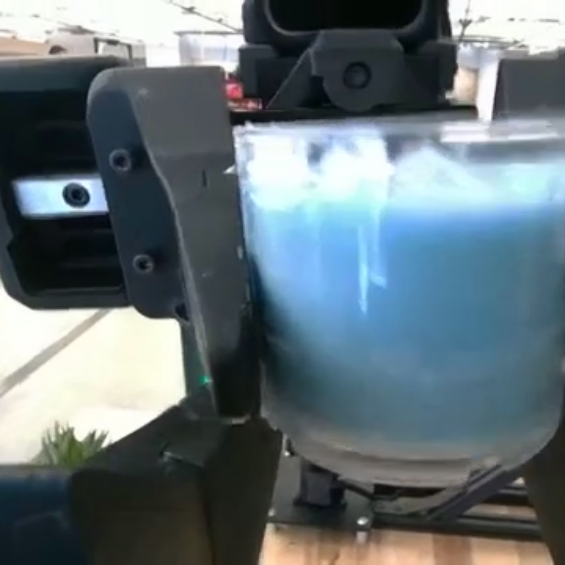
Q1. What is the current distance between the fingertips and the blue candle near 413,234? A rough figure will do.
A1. 5 centimeters

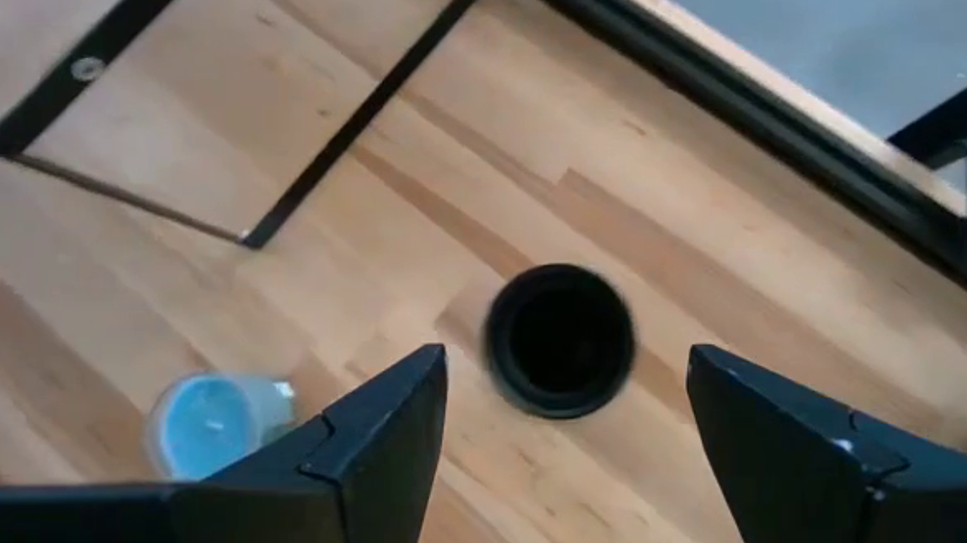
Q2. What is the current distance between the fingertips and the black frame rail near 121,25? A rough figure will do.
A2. 17 centimeters

